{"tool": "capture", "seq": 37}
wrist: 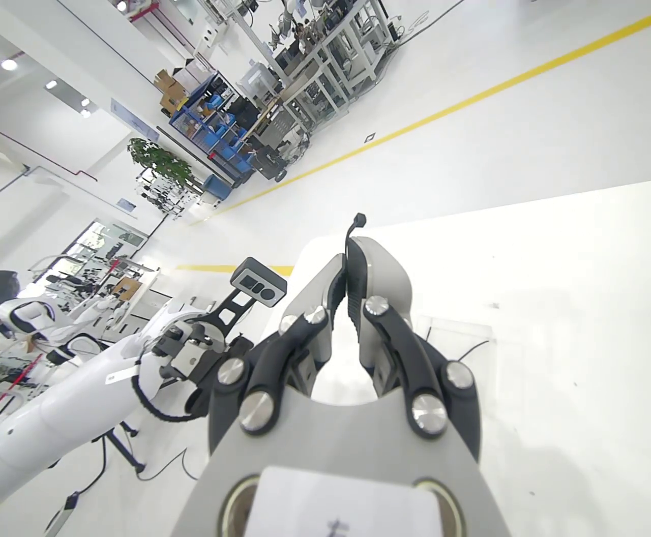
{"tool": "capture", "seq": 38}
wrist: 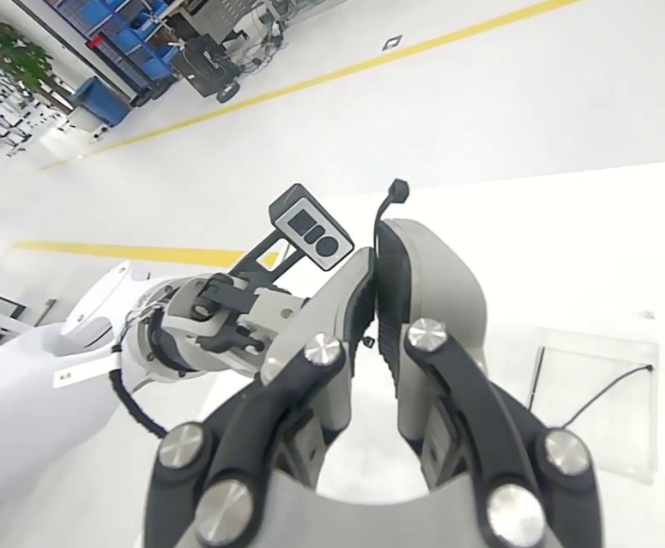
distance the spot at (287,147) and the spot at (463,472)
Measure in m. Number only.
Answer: 2.5
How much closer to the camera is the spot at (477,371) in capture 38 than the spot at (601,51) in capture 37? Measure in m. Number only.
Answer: 1.3
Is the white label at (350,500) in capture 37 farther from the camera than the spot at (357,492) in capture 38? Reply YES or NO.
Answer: NO
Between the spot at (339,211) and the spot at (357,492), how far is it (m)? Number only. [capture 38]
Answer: 0.4
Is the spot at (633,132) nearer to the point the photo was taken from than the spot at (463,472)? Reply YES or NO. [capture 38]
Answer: NO
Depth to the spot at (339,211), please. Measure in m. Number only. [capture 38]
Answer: 0.7
